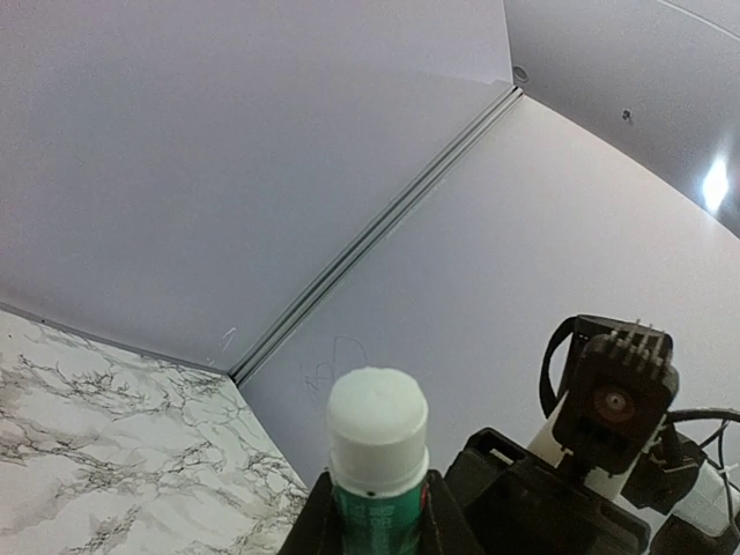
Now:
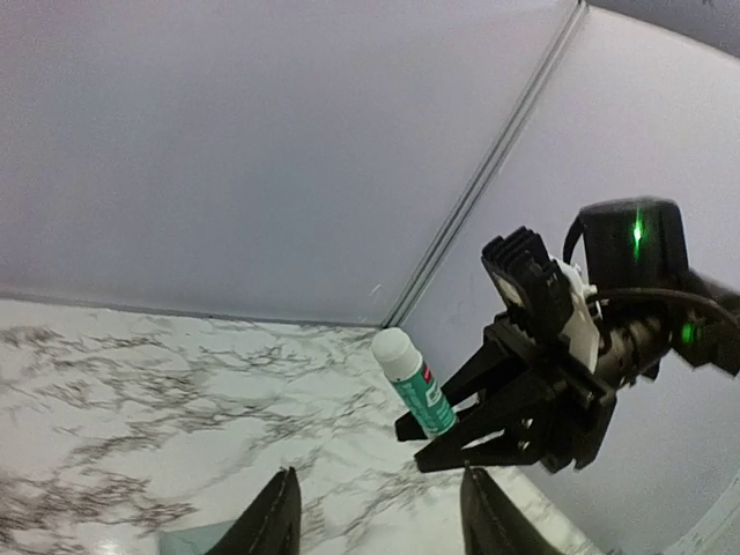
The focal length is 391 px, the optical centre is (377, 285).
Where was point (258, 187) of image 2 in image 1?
[128, 184]
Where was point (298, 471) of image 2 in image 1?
[110, 534]
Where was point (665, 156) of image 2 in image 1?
[566, 252]
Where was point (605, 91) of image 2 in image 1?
[518, 177]
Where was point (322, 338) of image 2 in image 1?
[161, 374]
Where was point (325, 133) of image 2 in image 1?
[218, 144]
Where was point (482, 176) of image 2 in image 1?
[370, 236]
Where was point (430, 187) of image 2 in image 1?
[313, 235]
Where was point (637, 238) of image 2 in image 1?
moved
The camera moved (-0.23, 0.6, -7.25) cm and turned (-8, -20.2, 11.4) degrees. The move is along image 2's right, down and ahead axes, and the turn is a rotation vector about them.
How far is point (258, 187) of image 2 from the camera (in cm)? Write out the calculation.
Match in image 1: (128, 184)
Lens distortion: too large to triangulate
Depth: about 56.2 cm
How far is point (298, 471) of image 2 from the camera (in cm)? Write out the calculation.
Match in image 1: (110, 534)
Lens distortion: too large to triangulate
Depth: about 42.7 cm
